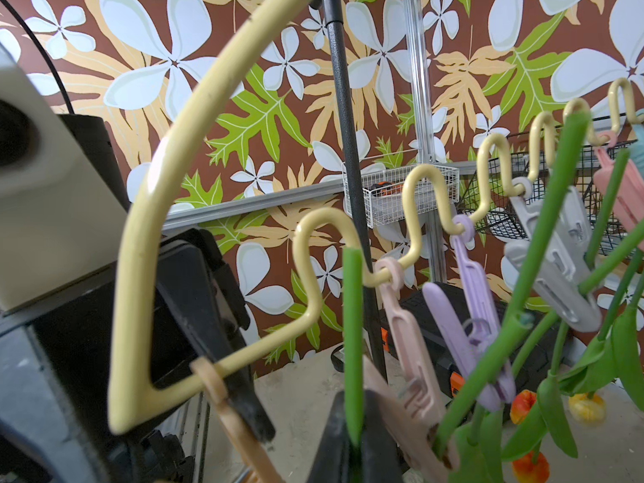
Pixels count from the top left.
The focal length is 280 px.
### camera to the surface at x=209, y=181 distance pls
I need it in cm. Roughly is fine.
68 centimetres

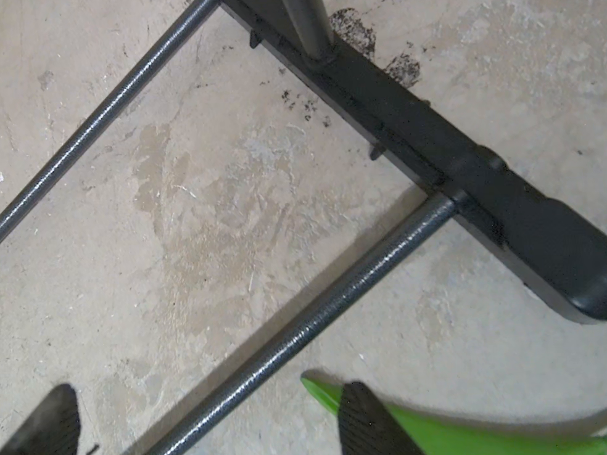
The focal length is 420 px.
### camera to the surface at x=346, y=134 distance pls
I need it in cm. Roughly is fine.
24 centimetres

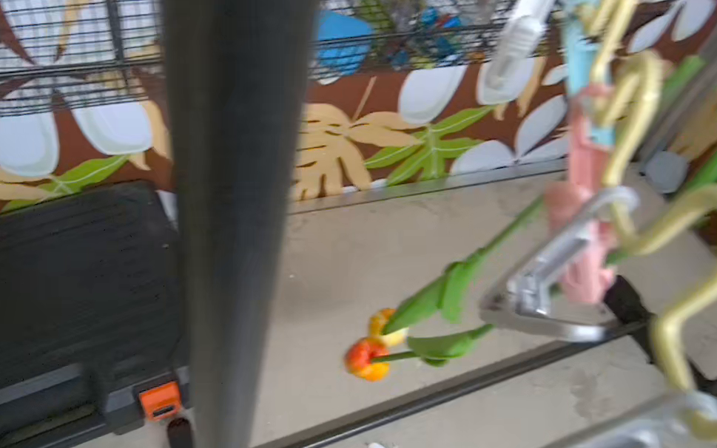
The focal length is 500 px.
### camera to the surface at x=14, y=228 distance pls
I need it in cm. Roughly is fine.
50 centimetres

